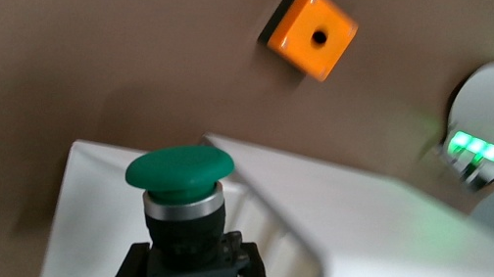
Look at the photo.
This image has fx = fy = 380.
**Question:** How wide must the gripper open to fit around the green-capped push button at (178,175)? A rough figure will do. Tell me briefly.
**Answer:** Just about 4 centimeters.

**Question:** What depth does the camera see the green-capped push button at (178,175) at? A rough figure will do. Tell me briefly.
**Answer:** Roughly 13 centimeters.

